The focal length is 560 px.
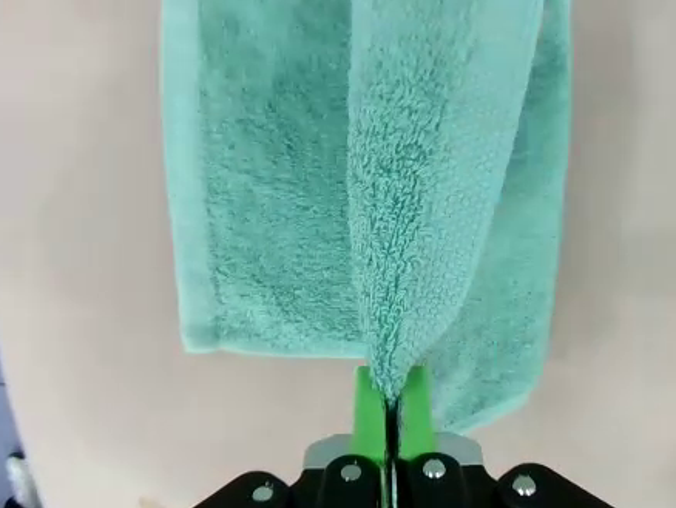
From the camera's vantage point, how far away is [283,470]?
307 millimetres

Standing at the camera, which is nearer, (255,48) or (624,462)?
(255,48)

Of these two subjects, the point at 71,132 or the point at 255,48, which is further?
the point at 71,132

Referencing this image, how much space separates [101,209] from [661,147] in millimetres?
272

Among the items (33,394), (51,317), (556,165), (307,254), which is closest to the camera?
(556,165)

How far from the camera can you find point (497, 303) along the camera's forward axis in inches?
9.51

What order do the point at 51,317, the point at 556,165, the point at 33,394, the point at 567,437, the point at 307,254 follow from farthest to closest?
1. the point at 33,394
2. the point at 51,317
3. the point at 567,437
4. the point at 307,254
5. the point at 556,165

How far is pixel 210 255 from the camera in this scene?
0.27 meters

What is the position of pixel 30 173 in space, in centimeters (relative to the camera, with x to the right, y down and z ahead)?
(-16.7, -4.3, 27.0)

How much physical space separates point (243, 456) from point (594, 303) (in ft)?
0.69

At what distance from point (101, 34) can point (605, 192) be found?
0.816 ft

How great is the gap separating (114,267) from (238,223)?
0.251ft

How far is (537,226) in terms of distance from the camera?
235 mm

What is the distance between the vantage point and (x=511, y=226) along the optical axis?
234mm

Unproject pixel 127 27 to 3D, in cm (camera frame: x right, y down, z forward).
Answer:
(-10.2, -10.6, 23.8)

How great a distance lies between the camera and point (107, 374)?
0.995 feet

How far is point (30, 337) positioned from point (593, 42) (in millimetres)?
343

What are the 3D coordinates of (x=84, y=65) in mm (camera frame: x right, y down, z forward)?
(-127, -91, 247)

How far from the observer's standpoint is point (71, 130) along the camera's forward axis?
0.26 metres

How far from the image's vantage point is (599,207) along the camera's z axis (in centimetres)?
23.4

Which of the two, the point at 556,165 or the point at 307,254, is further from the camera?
the point at 307,254

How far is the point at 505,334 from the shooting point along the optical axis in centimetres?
24.5

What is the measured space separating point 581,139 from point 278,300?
159 millimetres
